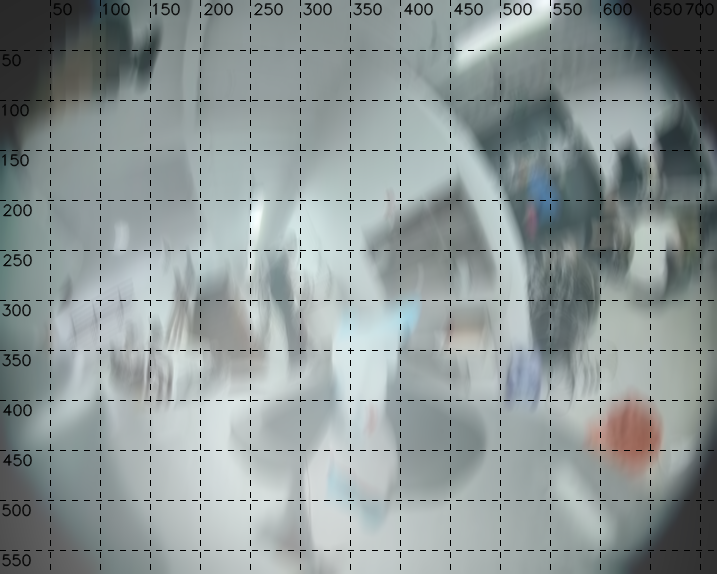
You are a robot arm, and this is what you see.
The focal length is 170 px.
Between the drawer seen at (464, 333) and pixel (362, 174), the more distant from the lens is pixel (362, 174).
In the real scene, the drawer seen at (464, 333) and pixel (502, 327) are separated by 0.9 ft, point to point.
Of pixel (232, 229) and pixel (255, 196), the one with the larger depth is pixel (232, 229).
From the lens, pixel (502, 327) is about 2.4 ft away.
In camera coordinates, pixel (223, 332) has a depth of 9.7 ft.
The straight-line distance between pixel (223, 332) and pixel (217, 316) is 1.4 ft.
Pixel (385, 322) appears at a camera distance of 0.3 ft.
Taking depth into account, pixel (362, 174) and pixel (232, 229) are 9.2 ft apart.
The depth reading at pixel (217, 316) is 10.1 ft.
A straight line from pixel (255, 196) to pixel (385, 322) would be 8.5 ft long.
